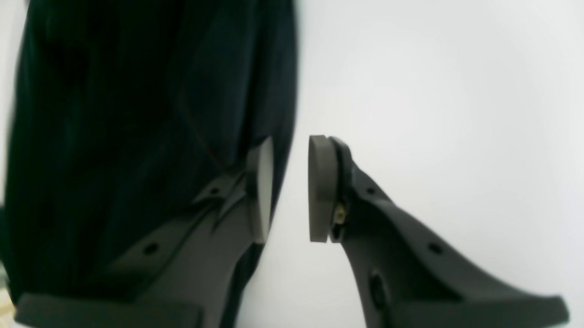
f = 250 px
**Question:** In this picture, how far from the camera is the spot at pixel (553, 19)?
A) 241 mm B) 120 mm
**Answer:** B

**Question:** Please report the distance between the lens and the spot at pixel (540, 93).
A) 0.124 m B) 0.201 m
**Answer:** A

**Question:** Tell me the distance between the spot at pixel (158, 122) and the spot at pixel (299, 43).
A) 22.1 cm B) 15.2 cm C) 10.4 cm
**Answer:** C

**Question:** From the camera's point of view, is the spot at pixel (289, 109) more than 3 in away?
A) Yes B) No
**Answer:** A

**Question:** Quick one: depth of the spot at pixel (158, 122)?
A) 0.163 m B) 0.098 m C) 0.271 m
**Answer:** A

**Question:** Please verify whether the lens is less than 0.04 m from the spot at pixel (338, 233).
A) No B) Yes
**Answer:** A

